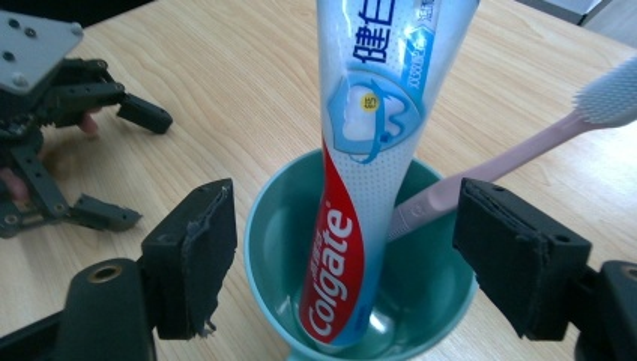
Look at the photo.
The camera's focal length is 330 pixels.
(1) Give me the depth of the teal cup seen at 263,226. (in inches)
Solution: Roughly 5.5 inches.
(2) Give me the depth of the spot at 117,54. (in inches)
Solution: Roughly 14.3 inches.
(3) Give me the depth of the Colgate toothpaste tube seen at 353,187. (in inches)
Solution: Roughly 4.3 inches.
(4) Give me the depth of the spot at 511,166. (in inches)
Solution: Roughly 3.9 inches.
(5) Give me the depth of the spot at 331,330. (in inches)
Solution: Roughly 5.4 inches.
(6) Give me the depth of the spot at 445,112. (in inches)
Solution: Roughly 11.4 inches.
